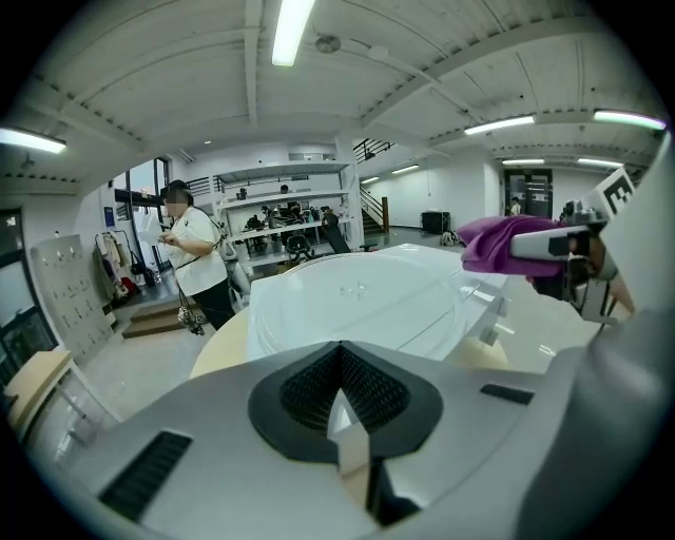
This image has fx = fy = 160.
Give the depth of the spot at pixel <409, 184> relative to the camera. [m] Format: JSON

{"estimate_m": 5.075}

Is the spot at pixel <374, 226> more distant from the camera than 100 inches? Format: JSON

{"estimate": true}

